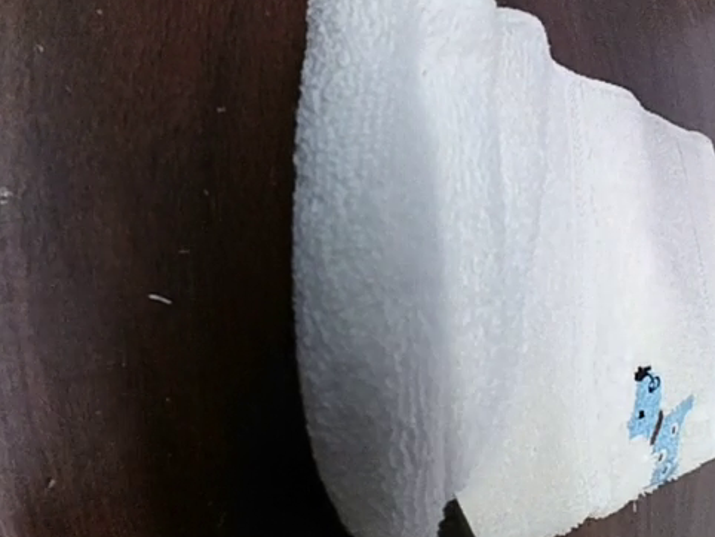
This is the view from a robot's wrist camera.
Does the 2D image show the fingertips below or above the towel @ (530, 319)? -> The fingertips appear below the towel @ (530, 319) in the 2D image.
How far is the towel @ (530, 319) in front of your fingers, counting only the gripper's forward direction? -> Around 28 mm to go.
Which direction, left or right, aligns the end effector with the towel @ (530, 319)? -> Right, that's it.
